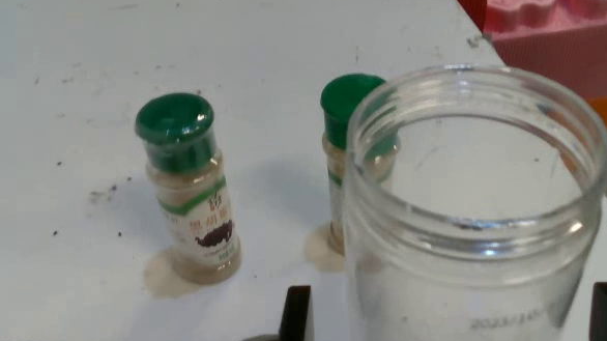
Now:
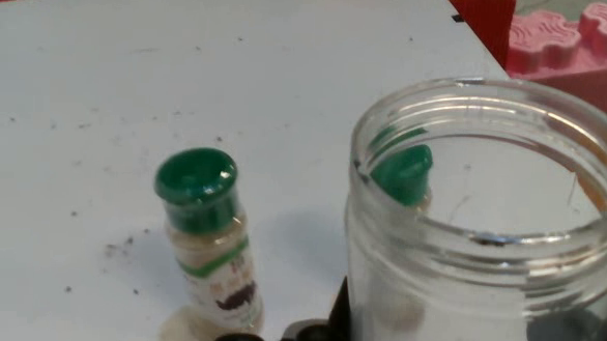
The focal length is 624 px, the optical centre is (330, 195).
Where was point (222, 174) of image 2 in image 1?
[199, 117]
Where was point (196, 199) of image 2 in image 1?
[175, 139]
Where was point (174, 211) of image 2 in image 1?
[154, 151]
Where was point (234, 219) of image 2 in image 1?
[211, 160]
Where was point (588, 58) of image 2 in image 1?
[565, 17]
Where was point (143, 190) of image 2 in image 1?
[125, 139]
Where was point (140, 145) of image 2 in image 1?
[121, 98]
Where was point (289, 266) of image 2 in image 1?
[266, 210]
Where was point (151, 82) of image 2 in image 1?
[131, 37]
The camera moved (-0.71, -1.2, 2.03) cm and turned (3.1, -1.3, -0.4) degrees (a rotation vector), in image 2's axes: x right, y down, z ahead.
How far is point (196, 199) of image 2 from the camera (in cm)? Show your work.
Match in image 1: (175, 139)
Lens distortion: small
Without the rotation = (175, 139) rotated by (-3.1, 1.3, 0.4) degrees = (191, 172)
Parallax in y = 172 − 199 = -27 px
Pixels from centre = 172 − 195 = -23 px
Depth = (focal length × move down − pixels from centre × move ahead) / parallax = (624 × (-1.2) − (-23) × 2.03) / (-27) = (-748.8 − (-46.69)) / (-27) = -702.11 / (-27) = 26.0 cm
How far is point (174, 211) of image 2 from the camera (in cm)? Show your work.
Match in image 1: (154, 151)
Lens distortion: small
Without the rotation = (154, 151) rotated by (-3.1, 1.3, 0.4) degrees = (170, 184)
Parallax in y = 184 − 211 = -27 px
Pixels from centre = 184 − 195 = -11 px
Depth = (focal length × move down − pixels from centre × move ahead) / parallax = (624 × (-1.2) − (-11) × 2.03) / (-27) = (-748.8 − (-22.33)) / (-27) = -726.47 / (-27) = 26.9 cm
